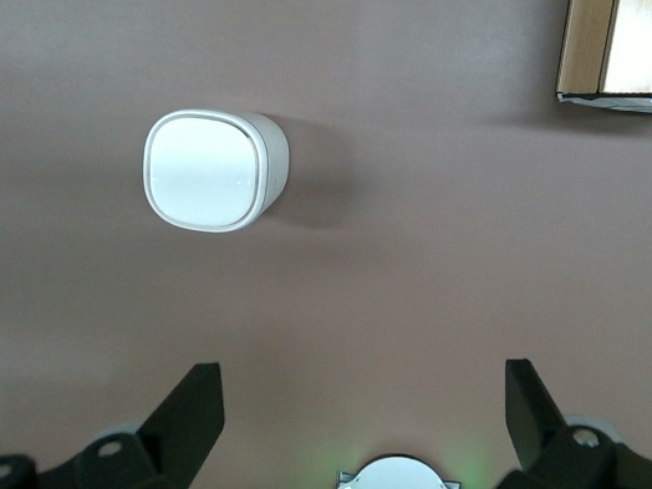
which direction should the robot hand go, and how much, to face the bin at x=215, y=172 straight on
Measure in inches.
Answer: The offset is 7.3 inches left and 1.1 inches up.
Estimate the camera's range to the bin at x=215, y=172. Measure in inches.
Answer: That's 19.9 inches.
